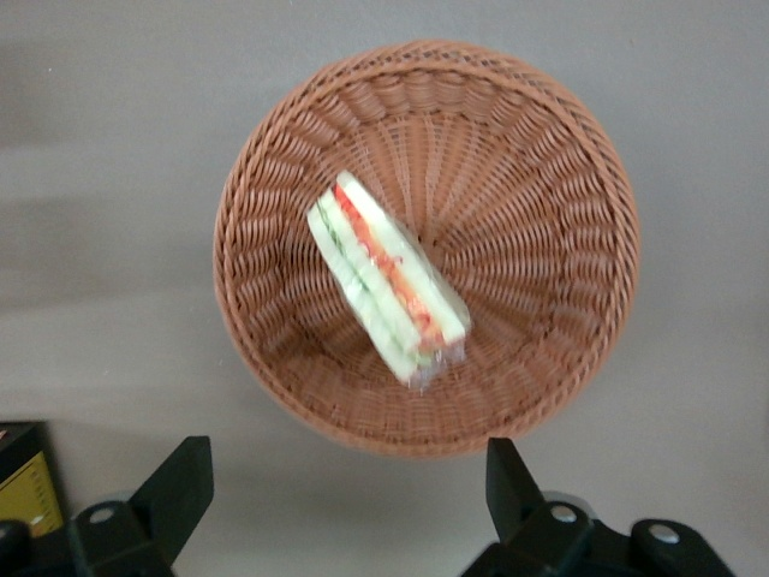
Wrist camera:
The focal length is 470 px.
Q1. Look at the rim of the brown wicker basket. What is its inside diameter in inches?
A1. 10.7 in

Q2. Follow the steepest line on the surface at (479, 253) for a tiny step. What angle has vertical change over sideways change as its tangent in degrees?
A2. 4°

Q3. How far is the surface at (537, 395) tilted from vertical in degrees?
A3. 33°

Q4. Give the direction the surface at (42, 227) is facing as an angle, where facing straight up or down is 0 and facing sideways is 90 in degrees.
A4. 0°

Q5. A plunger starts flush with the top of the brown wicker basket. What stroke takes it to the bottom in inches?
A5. 1.8 in

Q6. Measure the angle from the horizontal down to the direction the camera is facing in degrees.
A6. 75°

